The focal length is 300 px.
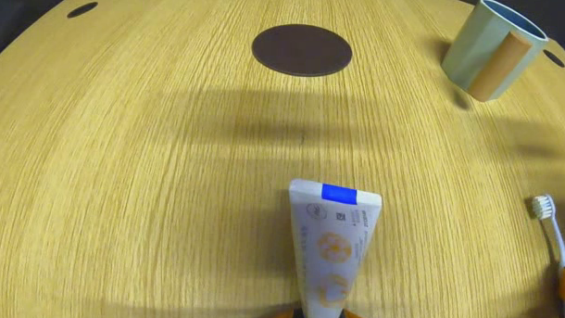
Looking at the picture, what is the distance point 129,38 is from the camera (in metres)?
0.283

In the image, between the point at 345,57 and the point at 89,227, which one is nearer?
the point at 89,227

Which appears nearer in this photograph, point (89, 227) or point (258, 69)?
point (89, 227)

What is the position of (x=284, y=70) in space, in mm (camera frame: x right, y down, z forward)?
(0, -87, 247)

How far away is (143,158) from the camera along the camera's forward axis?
0.193 meters

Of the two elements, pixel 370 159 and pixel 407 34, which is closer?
pixel 370 159

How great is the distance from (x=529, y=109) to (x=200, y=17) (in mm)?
405

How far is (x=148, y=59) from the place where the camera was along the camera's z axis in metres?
0.257

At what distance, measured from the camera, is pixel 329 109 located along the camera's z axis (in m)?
0.224

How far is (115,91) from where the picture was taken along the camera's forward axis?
23.2cm

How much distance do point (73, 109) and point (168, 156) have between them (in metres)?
0.129

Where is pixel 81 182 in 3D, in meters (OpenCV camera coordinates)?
(-0.149, 0.014, 0.181)

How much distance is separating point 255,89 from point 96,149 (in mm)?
136

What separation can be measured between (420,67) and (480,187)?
0.155 meters

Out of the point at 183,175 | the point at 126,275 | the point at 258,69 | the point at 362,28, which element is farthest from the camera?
the point at 362,28

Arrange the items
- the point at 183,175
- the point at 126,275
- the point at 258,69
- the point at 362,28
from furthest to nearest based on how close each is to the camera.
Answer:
the point at 362,28, the point at 258,69, the point at 183,175, the point at 126,275

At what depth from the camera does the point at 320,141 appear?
20.7 centimetres

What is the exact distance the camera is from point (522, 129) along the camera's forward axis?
23.6cm

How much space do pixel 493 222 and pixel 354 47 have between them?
0.225 meters

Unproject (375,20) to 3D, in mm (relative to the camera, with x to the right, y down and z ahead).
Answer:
(107, -196, 316)

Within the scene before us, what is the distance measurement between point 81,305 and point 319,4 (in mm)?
416

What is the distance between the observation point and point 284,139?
20.6 centimetres

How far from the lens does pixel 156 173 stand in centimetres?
18.7
